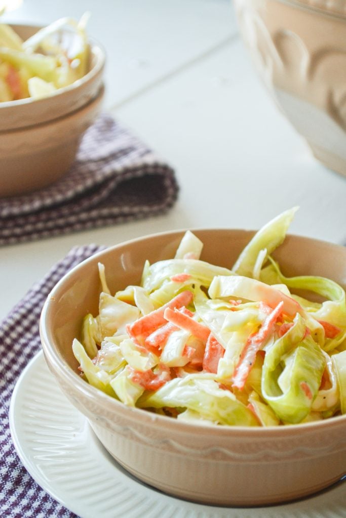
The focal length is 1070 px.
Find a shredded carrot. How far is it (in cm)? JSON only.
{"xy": [255, 348], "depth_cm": 43.3}
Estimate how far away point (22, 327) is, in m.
0.534
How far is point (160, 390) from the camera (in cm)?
42.1
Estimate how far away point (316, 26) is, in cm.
57.2
